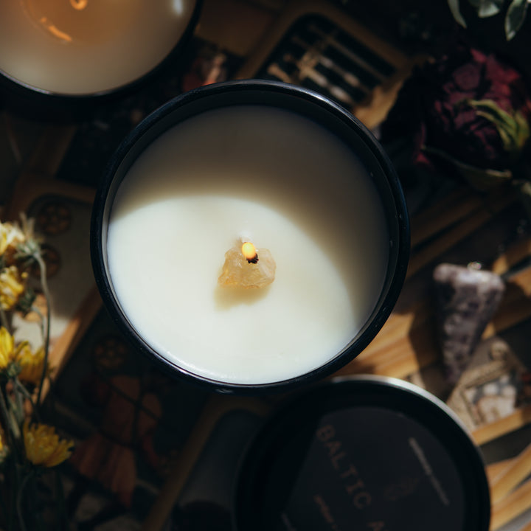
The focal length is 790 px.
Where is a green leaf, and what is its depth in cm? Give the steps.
Position in the image: (474, 172)
Edge pixels: (422, 150), (507, 181)
Span in the image = √((507 - 422)² + (181 - 150)²) = 90 px
Physical span ≈ 2.7 cm
Depth = focal length · physical span / span in the image = 790 · 2.7 / 90 = 23.7 cm
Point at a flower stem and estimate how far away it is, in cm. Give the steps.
Position in the image: (47, 327)
Edge pixels: (38, 405), (41, 257)
Span in the image = √((41 - 38)² + (405 - 257)²) = 148 px
Physical span ≈ 4.3 cm
Depth = focal length · physical span / span in the image = 790 · 4.3 / 148 = 23.0 cm
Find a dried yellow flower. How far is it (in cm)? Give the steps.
Position in the image: (45, 445)
Edge pixels: (23, 430), (66, 459)
Span in the image = √((66 - 23)² + (459 - 430)²) = 52 px
Physical span ≈ 1.5 cm
Depth = focal length · physical span / span in the image = 790 · 1.5 / 52 = 22.8 cm
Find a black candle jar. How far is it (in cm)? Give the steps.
Position in the image: (302, 109)
Edge pixels: (98, 191), (408, 231)
Span in the image = √((408 - 98)² + (231 - 191)²) = 313 px
Physical span ≈ 7.8 cm
Depth = focal length · physical span / span in the image = 790 · 7.8 / 313 = 19.7 cm
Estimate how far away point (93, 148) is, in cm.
25.6
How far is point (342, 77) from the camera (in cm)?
25.8
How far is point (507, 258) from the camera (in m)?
0.257
